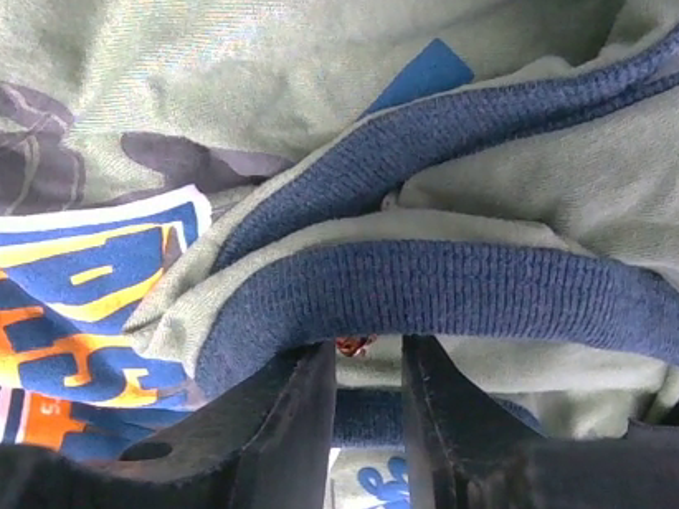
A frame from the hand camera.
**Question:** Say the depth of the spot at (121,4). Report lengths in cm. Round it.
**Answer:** 10 centimetres

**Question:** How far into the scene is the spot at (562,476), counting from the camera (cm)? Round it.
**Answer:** 3 centimetres

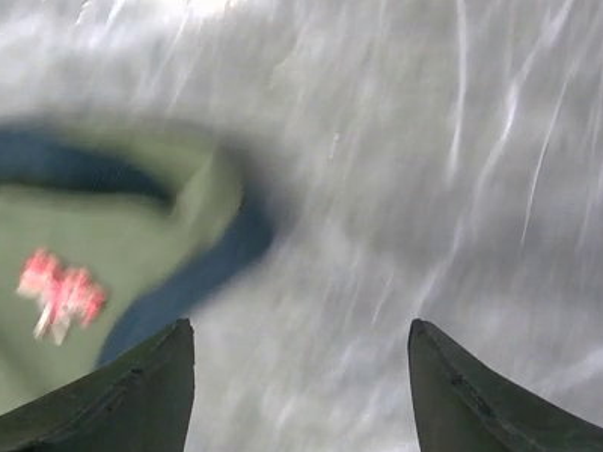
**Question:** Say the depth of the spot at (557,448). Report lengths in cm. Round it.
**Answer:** 7 centimetres

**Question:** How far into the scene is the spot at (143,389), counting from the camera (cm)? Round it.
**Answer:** 11 centimetres

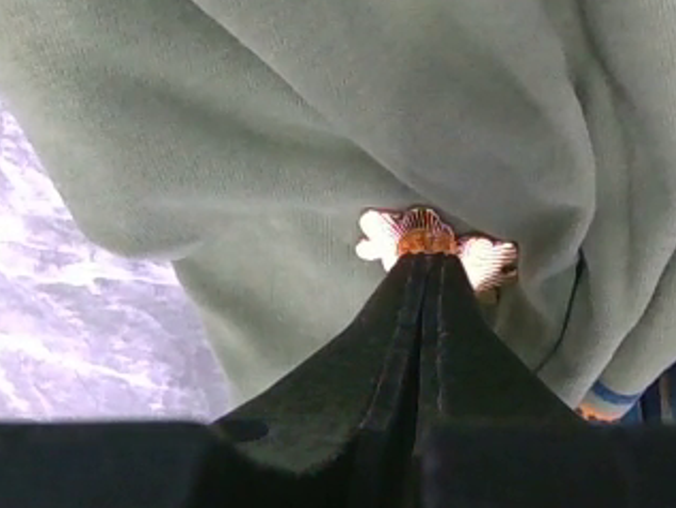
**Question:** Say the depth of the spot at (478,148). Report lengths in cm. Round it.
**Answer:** 12 centimetres

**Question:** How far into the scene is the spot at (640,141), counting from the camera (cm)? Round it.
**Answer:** 11 centimetres

